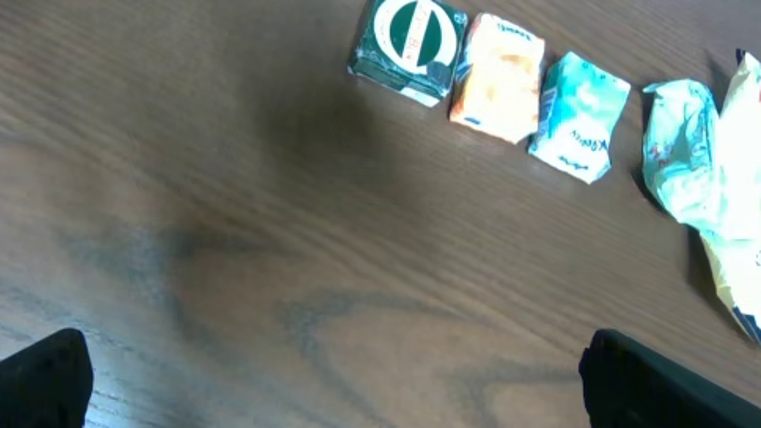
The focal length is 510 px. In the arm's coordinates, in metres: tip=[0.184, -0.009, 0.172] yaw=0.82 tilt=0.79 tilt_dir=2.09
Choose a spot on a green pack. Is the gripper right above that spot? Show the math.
Green pack: pixel (408, 52)
Spot straight below the gripper: (225, 339)
Error right in the image ≈ 0.093 m
Error up in the image ≈ 0.167 m
Image right, in the arm's axes = (cos(yaw), sin(yaw)) = (cos(0.82), sin(0.82)) = (0.682, 0.731)
Image up, in the arm's axes = (-sin(yaw), cos(yaw)) = (-0.731, 0.682)
Move = error right × image right + error up × image up = 0.093 × (0.682, 0.731) + 0.167 × (-0.731, 0.682) = (-0.059, 0.182) m
New position = tip + move = (0.184, -0.009) + (-0.059, 0.182) = (0.125, 0.173) m
Distance to move = √((-0.059)² + 0.182²) = 0.191 m
Lined up (within 0.02 m)? 0.191 ≥ 0.02, so no
